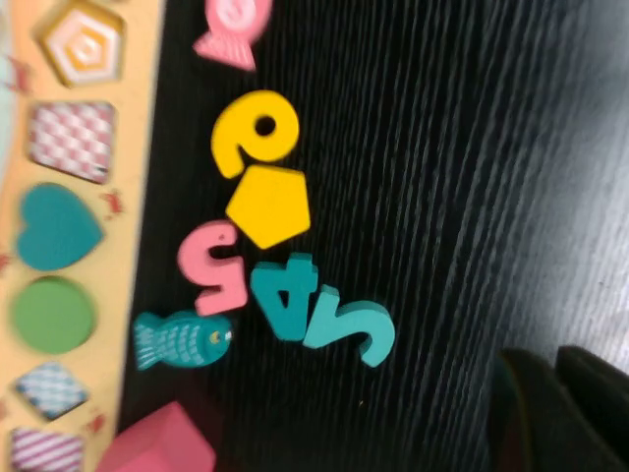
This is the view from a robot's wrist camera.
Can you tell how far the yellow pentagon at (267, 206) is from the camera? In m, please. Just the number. 0.242
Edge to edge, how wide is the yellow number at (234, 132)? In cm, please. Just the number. 3.6
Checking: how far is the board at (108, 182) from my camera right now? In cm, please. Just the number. 24.7
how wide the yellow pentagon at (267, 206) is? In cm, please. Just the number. 3.3
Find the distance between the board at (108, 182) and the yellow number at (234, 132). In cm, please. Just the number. 5.7
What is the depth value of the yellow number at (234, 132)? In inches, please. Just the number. 9.3
